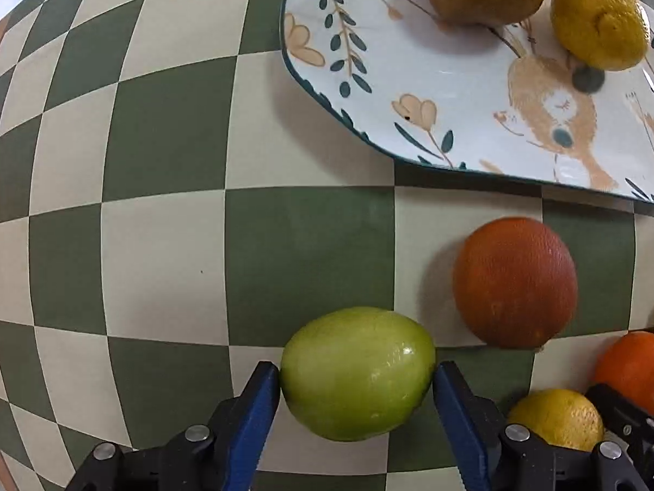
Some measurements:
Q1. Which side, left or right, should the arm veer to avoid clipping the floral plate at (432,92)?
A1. left

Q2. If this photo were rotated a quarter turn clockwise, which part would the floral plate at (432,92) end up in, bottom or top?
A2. bottom

